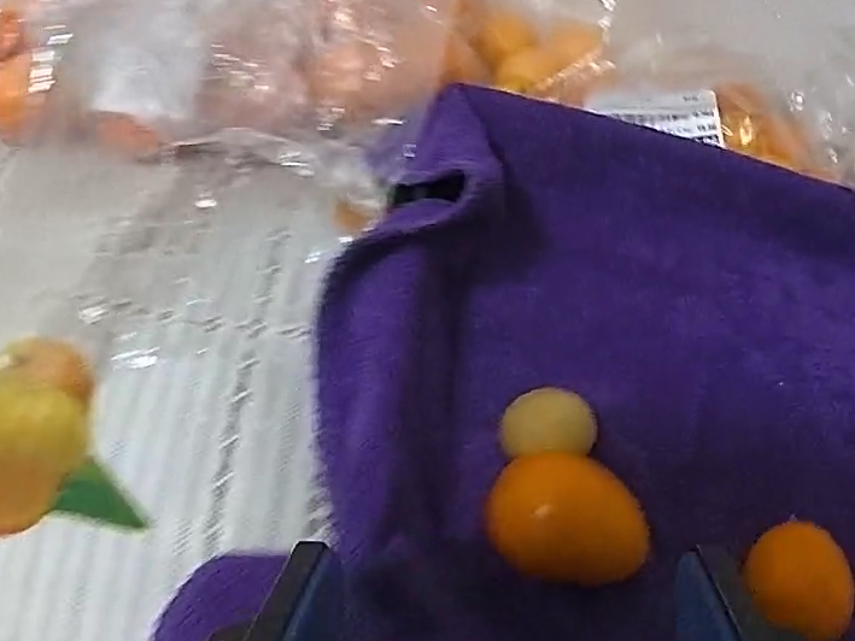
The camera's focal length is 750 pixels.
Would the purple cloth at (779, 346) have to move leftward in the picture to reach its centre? yes
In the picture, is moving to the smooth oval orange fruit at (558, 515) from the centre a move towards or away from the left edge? away from
